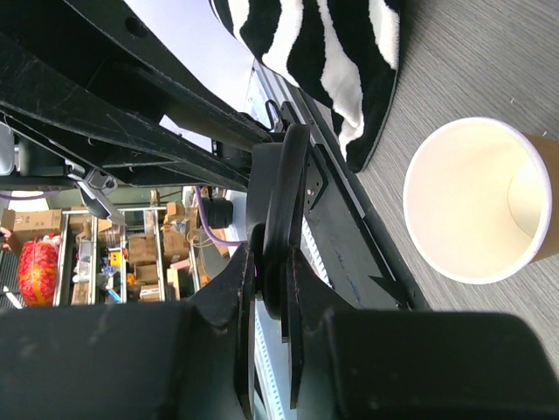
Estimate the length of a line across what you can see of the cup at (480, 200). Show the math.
Physical size ≈ 8.5 cm
Edges: (480, 117), (480, 283)
Apparent size = 283 - 117 = 166 px
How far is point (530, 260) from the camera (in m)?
0.154
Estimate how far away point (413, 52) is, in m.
0.329
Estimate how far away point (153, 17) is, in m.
0.626
